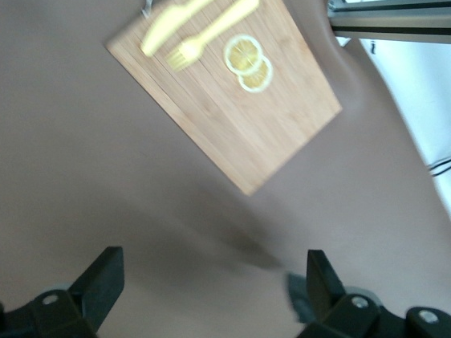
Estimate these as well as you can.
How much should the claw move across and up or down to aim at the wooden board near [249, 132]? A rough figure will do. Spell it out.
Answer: three centimetres to the right, then six centimetres up
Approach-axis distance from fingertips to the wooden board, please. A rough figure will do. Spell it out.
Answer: thirty-six centimetres
